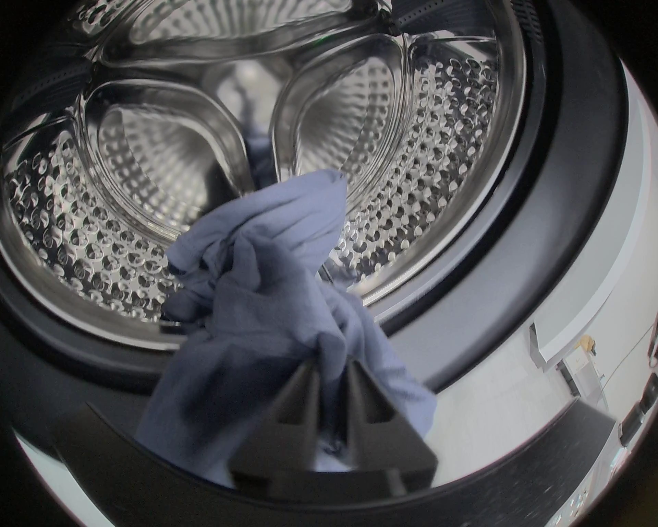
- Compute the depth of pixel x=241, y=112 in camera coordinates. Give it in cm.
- Roughly 16.9cm
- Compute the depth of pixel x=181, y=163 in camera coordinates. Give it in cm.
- Roughly 17.6cm
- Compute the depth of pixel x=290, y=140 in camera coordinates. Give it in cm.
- Roughly 21.2cm
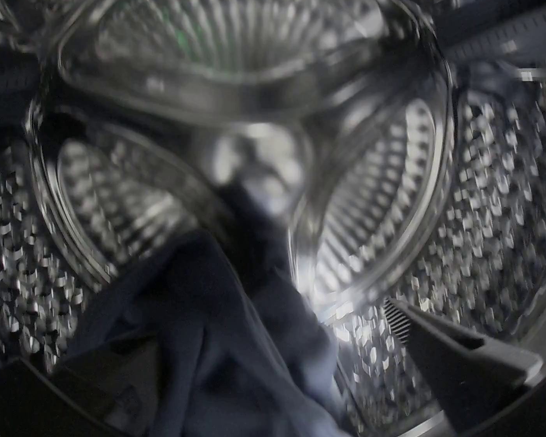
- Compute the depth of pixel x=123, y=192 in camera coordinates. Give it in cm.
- Roughly 17.6cm
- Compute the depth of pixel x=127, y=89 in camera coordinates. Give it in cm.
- Roughly 13.7cm
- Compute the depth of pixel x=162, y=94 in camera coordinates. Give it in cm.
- Roughly 14.6cm
